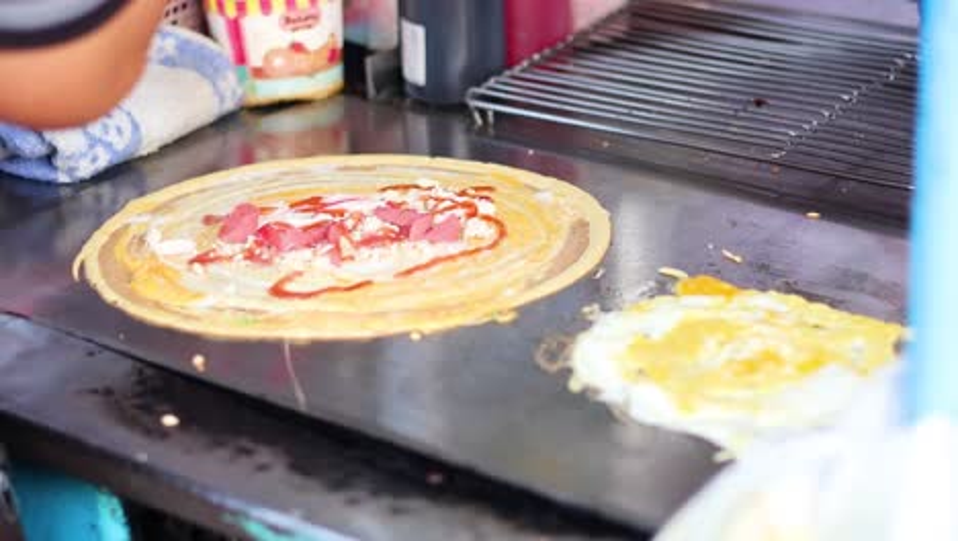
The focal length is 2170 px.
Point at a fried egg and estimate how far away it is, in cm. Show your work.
Position in the image: (729, 363)
Opposite edges: (570, 359), (893, 359)
Size in pixels = 893 - 570 = 323 px
Physical size ≈ 18.8 cm
Distance = focal length × physical size / size in pixels = 2170 × 18.8 / 323 = 126.3 cm
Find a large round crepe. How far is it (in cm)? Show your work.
Position in the image: (361, 312)
Opposite edges: (74, 267), (606, 238)
Size in pixels = √((606 - 74)² + (267 - 238)²) = 533 px
Physical size ≈ 34.7 cm
Distance = focal length × physical size / size in pixels = 2170 × 34.7 / 533 = 141.3 cm
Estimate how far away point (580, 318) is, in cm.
133.0
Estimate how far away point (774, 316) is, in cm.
131.1
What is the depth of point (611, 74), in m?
1.71
